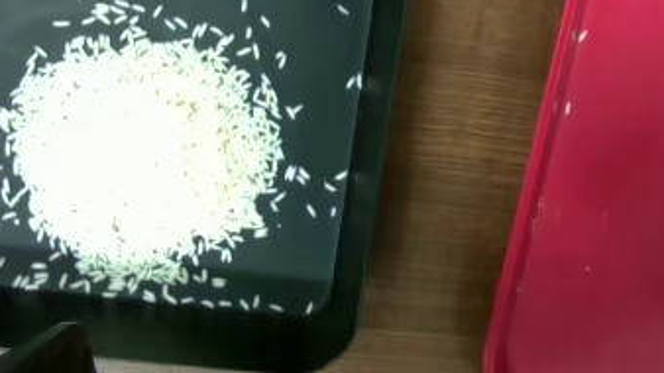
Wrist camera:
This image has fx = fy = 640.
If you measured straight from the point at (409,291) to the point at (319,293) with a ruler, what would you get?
approx. 4.4 cm
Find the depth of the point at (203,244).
approx. 30.5 cm
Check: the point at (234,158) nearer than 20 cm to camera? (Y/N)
N
